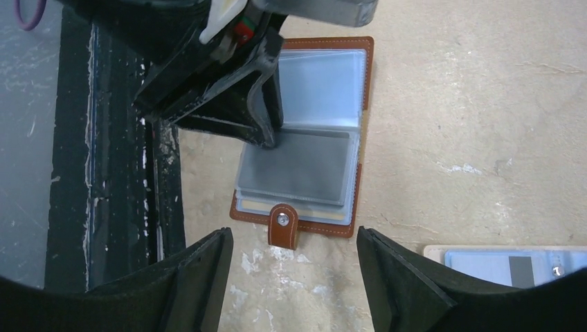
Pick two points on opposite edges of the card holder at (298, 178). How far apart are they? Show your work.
Actual size ~ 16.5 cm
Edges: (288, 247), (315, 39)
Apparent size = sqrt((315 - 288)**2 + (247 - 39)**2) = 210 px
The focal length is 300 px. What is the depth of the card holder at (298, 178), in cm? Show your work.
Distance = focal length * actual size / apparent size = 300 * 16.5 / 210 = 23.6 cm
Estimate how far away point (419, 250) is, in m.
0.214
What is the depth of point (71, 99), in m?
0.323
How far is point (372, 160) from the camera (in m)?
0.236
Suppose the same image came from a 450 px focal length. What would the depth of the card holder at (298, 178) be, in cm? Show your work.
Distance = focal length * actual size / apparent size = 450 * 16.5 / 210 = 35.4 cm
